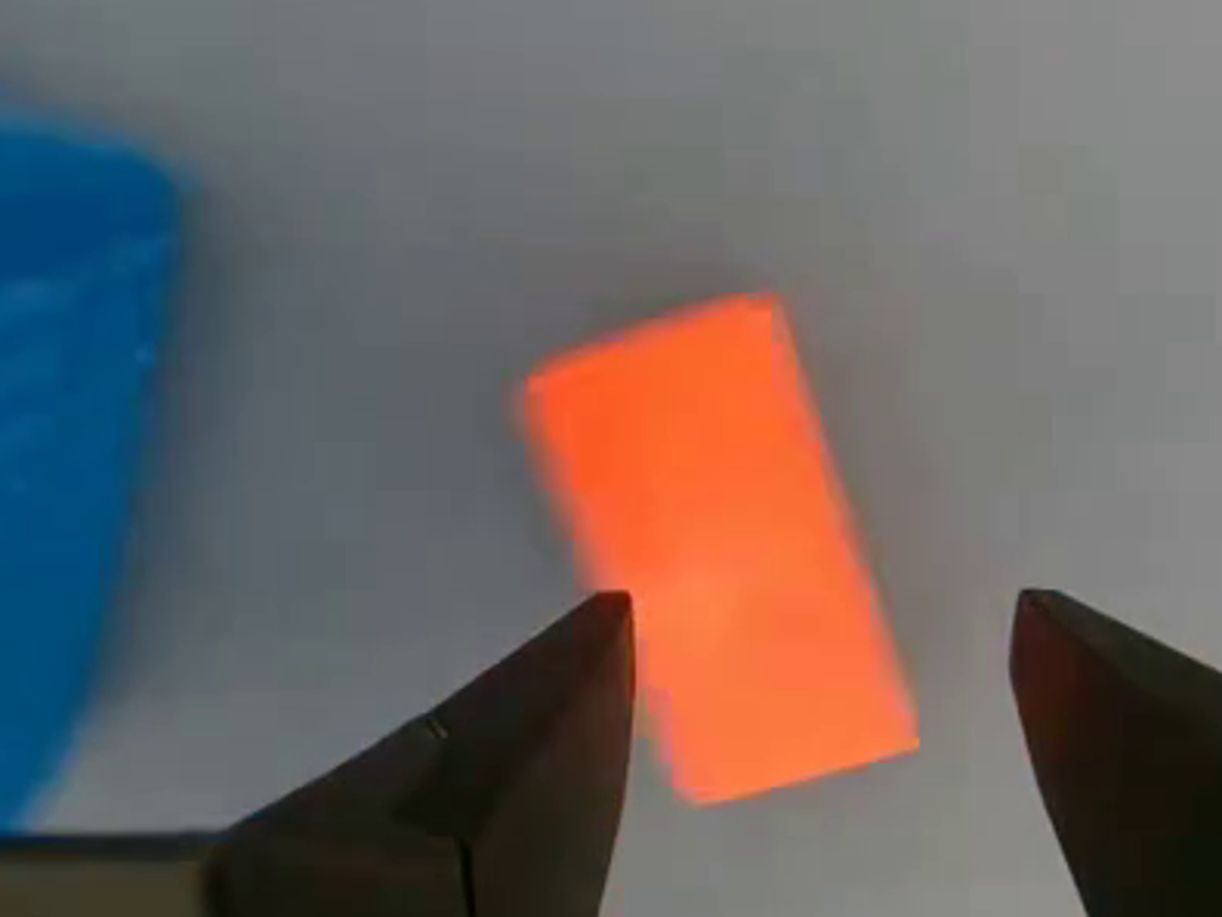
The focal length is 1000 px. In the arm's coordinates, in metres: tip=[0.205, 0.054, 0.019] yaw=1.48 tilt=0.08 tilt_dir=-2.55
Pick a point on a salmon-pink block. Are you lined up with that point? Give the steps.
Salmon-pink block: at (717, 548)
Where the gripper would land: (817, 611)
Error right in the picture ≈ -0.012 m
Error up in the picture ≈ 0.007 m
Picture right, in the arm's axes = (cos(yaw), sin(yaw)) = (cos(1.48), sin(1.48)) = (0.091, 0.996)
Picture up, in the arm's axes = (-sin(yaw), cos(yaw)) = (-0.996, 0.091)
Move = error right · picture right + error up · picture up = -0.012 · (0.091, 0.996) + 0.007 · (-0.996, 0.091) = (-0.008, -0.011) m
Target = tip + move = (0.205, 0.054) + (-0.008, -0.011) = (0.197, 0.043) m
Length of the move = √((-0.008)² + (-0.011)²) = 0.014 m
Lined up (within 0.02 m)? 0.014 < 0.02, so yes
